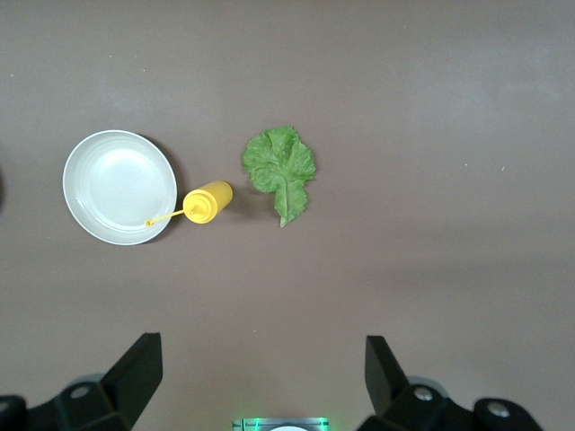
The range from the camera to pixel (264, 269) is 64.4 cm.
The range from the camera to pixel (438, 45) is 56.1 cm.
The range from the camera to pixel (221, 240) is 63.4 cm.
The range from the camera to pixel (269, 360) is 68.1 cm.
